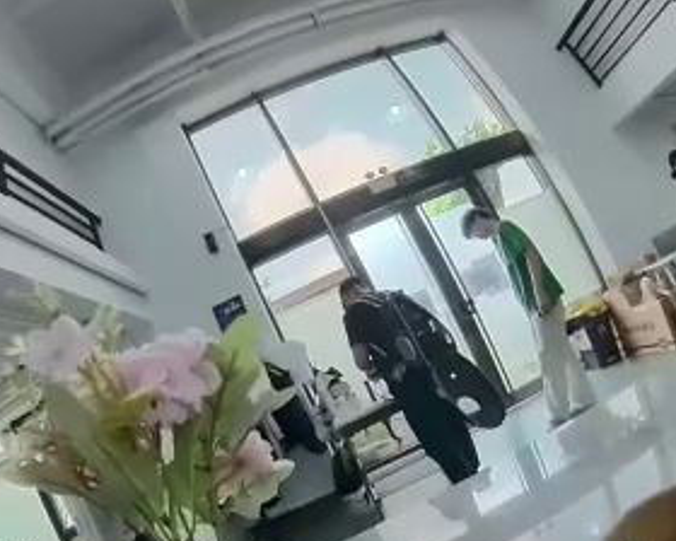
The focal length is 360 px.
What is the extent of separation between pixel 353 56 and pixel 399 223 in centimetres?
249.7

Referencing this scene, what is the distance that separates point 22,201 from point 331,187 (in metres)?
3.020

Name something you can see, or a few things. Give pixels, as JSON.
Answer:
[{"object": "flowers", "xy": [141, 404]}]

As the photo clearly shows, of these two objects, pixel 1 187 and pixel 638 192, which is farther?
pixel 638 192

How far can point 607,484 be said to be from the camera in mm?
408

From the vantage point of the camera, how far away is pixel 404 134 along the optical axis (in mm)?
4538

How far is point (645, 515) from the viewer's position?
20.1 centimetres

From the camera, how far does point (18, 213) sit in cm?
187.8

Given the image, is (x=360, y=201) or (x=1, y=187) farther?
(x=360, y=201)

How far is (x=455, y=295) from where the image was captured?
385.7 centimetres

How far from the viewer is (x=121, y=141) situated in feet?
13.494

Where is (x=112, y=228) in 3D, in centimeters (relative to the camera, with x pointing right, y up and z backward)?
(-244.4, 57.7, -372.8)

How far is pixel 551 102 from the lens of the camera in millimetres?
4401

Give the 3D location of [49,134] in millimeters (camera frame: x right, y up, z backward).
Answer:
(-3214, 1776, -3624)

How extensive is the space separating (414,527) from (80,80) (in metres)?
5.706

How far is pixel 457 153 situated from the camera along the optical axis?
4.344 m

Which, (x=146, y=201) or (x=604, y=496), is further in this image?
(x=146, y=201)

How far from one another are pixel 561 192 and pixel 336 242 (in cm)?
280.1
